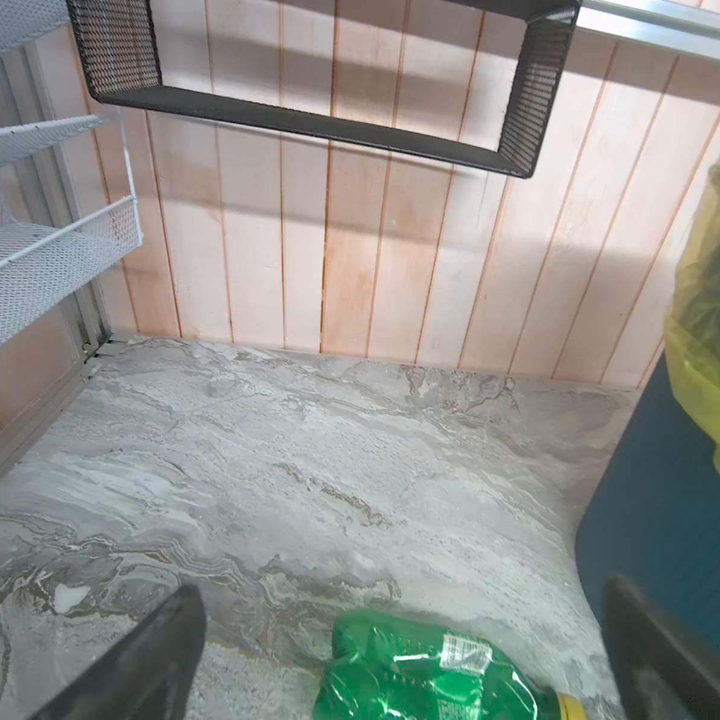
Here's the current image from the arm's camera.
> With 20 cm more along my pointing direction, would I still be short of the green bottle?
no
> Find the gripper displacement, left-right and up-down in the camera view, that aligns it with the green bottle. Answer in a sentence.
Shift it 0.3 cm to the right and 16.0 cm down.
